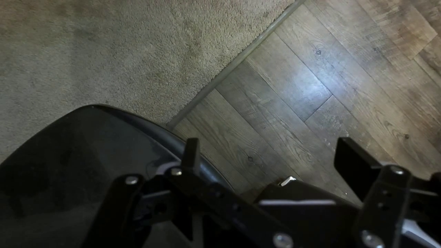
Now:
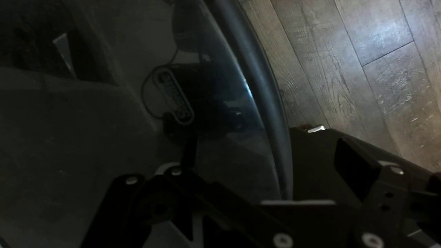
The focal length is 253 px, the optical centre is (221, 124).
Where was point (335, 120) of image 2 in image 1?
[299, 168]
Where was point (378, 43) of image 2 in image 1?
[308, 102]
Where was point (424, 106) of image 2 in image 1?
[361, 137]
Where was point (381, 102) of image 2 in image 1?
[328, 143]
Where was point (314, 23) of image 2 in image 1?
[258, 101]
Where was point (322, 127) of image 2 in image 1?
[291, 178]
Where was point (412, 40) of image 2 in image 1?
[332, 94]
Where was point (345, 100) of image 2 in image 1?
[301, 150]
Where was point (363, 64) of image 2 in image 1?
[304, 120]
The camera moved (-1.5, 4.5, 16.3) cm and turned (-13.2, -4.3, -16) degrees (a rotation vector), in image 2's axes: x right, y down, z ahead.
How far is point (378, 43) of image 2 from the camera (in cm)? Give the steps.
Match in image 1: (308, 102)
Lens distortion: small
Without the rotation = (308, 102) rotated by (13.2, 4.3, 16) degrees = (345, 70)
Disparity in x = 345 - 378 = -33 px
Pixels from centre = 345 - 221 = 124 px
Depth = (focal length * move right - pixels from centre * move ahead) / disparity = (253 * (-1.5) - 124 * 16.3) / (-33) = (-379.5 - 2021.2) / (-33) = -2400.7 / (-33) = 72.7 cm
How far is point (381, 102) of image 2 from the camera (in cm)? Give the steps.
Match in image 1: (328, 143)
Lens distortion: small
Without the rotation = (328, 143) rotated by (13.2, 4.3, 16) degrees = (349, 117)
Disparity in x = 349 - 381 = -32 px
Pixels from centre = 349 - 221 = 128 px
Depth = (focal length * move right - pixels from centre * move ahead) / disparity = (253 * (-1.5) - 128 * 16.3) / (-32) = (-379.5 - 2086.4) / (-32) = -2465.9 / (-32) = 77.1 cm
